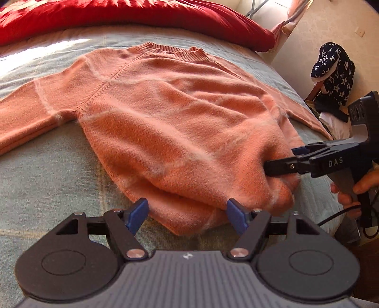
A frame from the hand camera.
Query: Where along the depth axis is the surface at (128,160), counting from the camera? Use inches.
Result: ~6.7 in
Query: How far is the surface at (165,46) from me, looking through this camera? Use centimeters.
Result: ~37.9 cm
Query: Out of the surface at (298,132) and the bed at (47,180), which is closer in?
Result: The bed at (47,180)
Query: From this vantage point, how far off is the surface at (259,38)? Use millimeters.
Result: ~695 mm
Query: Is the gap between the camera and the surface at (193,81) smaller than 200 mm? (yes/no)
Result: No
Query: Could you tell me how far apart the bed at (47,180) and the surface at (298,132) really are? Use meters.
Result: ~0.510 m
